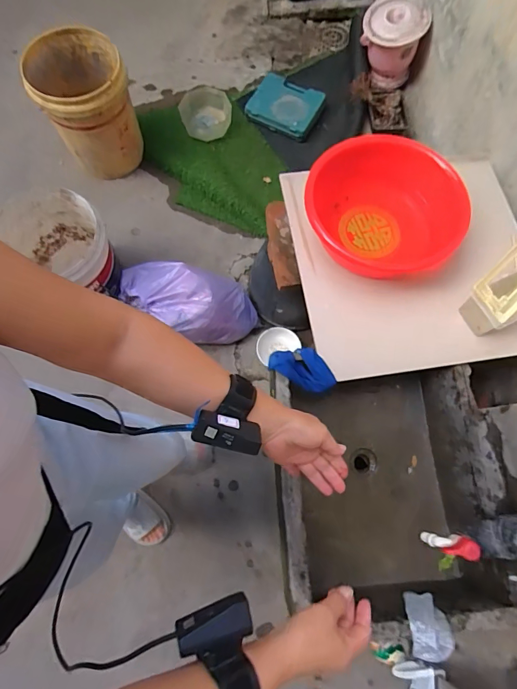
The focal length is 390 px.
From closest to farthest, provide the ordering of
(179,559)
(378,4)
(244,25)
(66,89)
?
(179,559) → (66,89) → (378,4) → (244,25)

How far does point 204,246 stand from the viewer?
1.394 m

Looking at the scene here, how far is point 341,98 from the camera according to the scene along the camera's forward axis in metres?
1.434

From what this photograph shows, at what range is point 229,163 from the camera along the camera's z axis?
1489mm

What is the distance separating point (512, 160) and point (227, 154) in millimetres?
945

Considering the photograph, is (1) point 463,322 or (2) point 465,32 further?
(2) point 465,32

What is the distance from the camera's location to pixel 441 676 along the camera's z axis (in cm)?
102.0

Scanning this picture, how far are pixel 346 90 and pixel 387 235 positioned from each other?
2.447ft

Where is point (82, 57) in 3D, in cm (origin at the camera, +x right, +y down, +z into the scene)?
(-55.7, -91.0, 124.7)

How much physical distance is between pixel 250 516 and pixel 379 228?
88.7 cm

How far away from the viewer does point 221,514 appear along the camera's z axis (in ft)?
3.914

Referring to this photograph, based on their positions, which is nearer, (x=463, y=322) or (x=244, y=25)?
(x=463, y=322)

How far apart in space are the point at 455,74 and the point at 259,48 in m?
0.754

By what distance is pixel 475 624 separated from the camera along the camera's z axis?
0.756 metres

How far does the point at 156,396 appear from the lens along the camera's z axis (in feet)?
1.395

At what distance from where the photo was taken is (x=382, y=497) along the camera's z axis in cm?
102.0

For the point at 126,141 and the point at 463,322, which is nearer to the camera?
the point at 463,322

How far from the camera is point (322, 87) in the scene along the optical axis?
4.702 feet

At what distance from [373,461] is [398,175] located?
0.722 m

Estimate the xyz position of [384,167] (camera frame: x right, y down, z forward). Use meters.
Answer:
(0.305, -0.428, 0.951)

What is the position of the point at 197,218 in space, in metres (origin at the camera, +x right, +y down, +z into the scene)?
(-0.221, -0.456, 1.424)

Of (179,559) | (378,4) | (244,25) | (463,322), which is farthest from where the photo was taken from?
(244,25)

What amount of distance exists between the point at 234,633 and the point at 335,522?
694 millimetres
